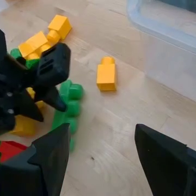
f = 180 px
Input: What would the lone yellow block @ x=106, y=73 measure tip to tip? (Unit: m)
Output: 0.062 m.
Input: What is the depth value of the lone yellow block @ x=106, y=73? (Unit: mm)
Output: 303 mm.
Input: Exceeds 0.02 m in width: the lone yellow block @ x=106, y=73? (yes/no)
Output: Yes.
